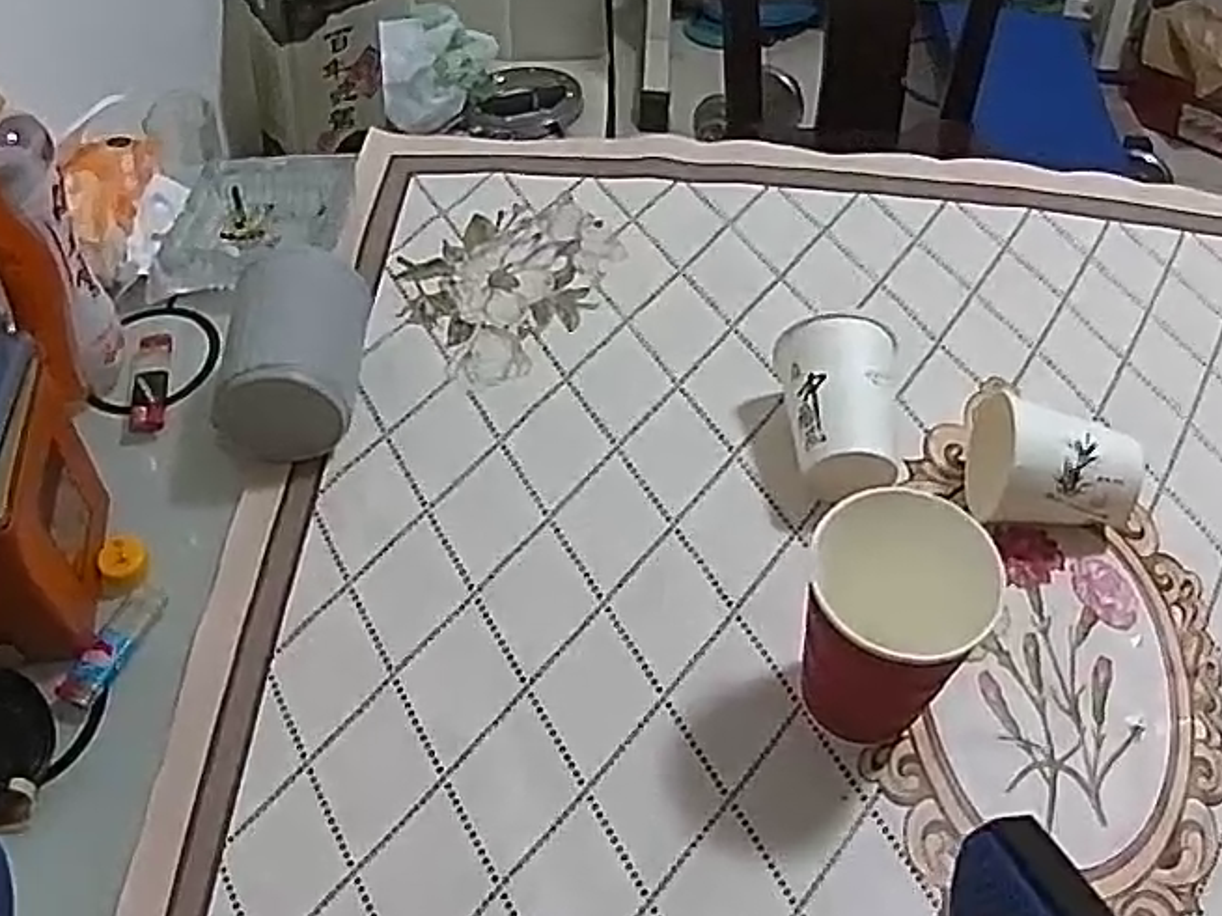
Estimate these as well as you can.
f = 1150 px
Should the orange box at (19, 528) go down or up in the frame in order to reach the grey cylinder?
Up.
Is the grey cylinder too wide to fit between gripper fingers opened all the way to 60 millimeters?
Yes.
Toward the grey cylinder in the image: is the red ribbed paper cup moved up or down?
Up.
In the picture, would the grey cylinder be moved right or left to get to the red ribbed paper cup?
Right.
